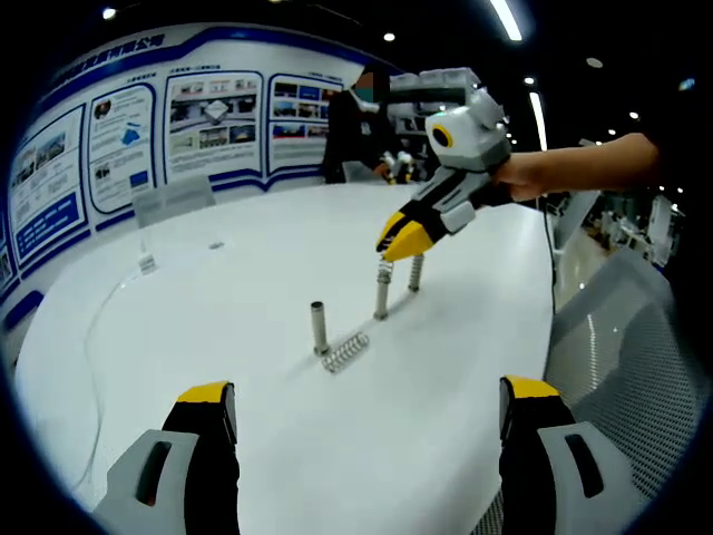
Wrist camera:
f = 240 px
The camera is separated from pixel (274, 225) by 58.4 cm.
Measured from the camera, the bare pin at (320, 328) is 20.5 cm away.
From the viewpoint of this photo, pixel (461, 97) is 189.5 cm away.
The estimated depth of pixel (436, 214) from the camera is 20.9 cm.
The z-distance from the camera to pixel (227, 124) is 156.0 cm.
Of pixel (525, 223) and pixel (421, 97), the more remote from the camera is pixel (421, 97).
Pixel (495, 237) has a depth from the camera of 58.6 cm.
